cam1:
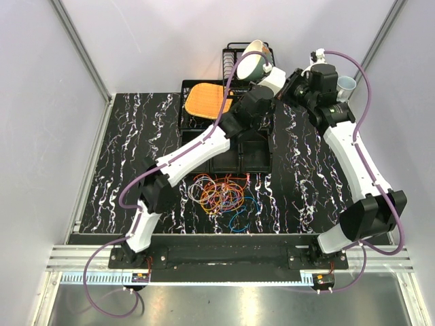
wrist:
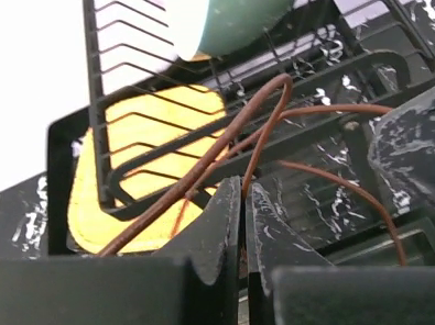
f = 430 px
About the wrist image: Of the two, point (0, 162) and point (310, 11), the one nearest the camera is point (310, 11).
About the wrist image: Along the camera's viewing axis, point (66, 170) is 57.9 centimeters out.
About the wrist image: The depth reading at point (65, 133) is 58.9 centimeters.
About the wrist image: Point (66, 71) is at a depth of 51.8 centimeters.
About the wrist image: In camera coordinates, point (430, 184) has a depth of 7.7 centimeters.
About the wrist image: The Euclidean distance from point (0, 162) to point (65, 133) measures 11.7 centimeters.
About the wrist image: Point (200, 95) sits 51.0 centimeters from the camera.
